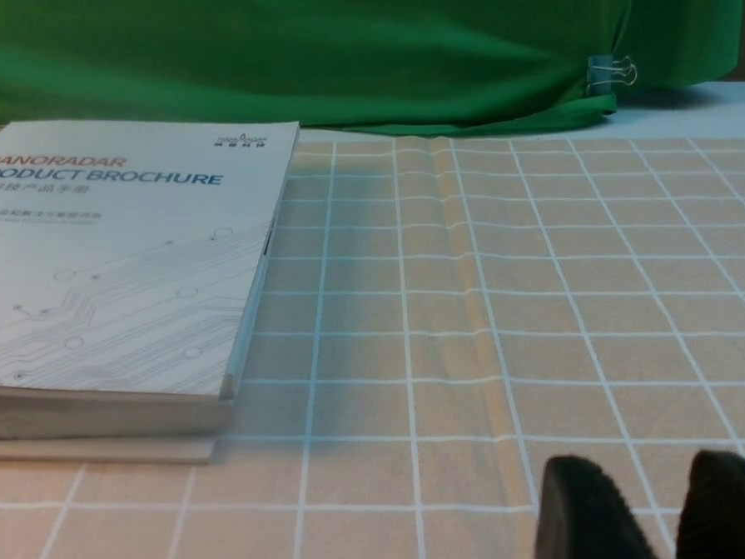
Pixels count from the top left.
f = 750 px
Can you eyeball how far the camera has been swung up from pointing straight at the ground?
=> 57 deg.
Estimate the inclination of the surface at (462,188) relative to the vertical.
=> 90 deg.
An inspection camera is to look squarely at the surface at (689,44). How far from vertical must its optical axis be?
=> 83 deg.
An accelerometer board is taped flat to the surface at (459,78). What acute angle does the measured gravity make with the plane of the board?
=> 1 deg.
